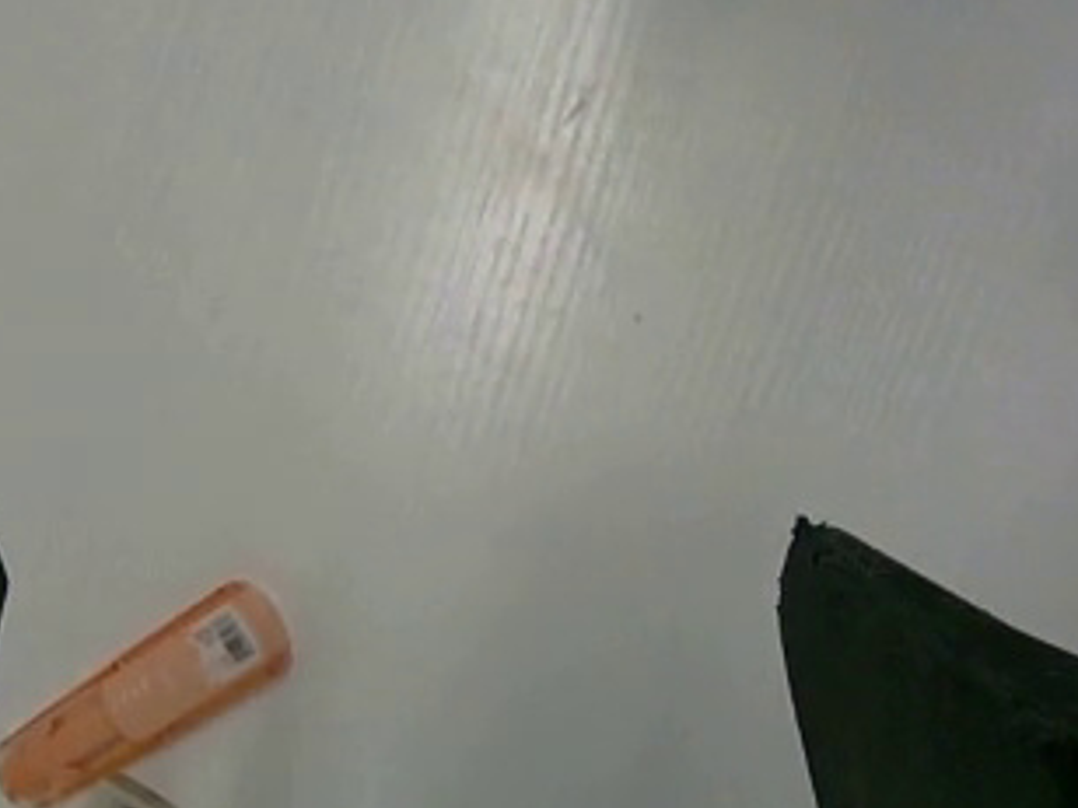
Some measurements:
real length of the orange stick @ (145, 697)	8.8 centimeters
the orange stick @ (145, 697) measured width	2.5 centimeters
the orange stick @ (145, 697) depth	35.5 centimeters
